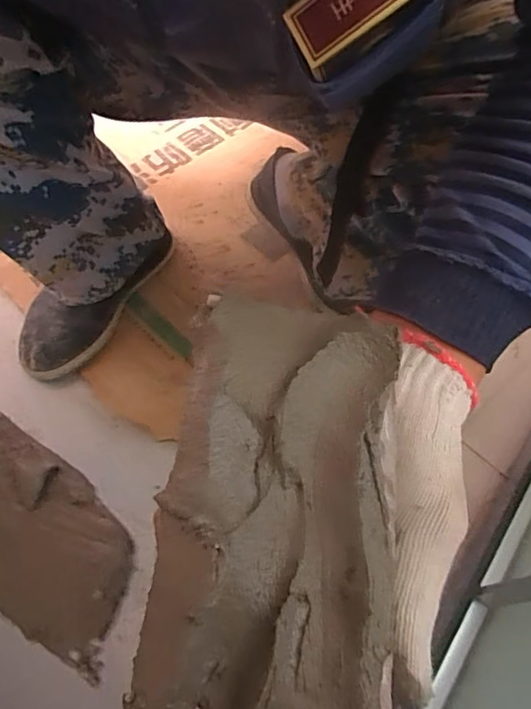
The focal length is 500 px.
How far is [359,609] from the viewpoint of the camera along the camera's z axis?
0.545 ft

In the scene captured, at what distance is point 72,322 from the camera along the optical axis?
59.3 centimetres

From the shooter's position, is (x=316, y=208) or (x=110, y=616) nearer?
(x=110, y=616)

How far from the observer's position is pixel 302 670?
6.26 inches

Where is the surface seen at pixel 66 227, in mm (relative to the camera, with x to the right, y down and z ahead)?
(-201, -128, 502)

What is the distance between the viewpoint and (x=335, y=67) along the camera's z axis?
211 mm

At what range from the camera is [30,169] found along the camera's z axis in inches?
16.43

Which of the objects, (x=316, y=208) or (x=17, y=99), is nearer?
(x=17, y=99)

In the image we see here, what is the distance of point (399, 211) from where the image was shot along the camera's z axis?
407 mm

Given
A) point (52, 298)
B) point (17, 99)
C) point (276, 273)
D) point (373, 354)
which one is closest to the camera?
point (373, 354)

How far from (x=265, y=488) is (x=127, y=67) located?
0.378 meters

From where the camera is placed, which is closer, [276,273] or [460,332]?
[460,332]

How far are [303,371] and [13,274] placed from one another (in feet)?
1.990

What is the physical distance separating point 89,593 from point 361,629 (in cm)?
10.1

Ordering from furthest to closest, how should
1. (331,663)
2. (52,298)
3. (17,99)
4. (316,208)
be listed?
(52,298)
(316,208)
(17,99)
(331,663)

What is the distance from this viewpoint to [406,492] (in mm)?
193

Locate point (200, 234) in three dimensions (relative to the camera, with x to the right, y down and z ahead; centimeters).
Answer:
(-9.6, -17.5, 73.3)

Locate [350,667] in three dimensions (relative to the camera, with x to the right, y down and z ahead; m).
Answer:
(0.027, 0.099, 0.161)

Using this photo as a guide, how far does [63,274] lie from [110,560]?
0.401 m

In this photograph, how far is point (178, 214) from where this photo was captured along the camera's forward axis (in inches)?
29.12

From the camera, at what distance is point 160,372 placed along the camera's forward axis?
2.021ft

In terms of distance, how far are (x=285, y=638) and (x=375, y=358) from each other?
0.105 meters

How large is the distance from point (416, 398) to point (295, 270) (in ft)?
1.580
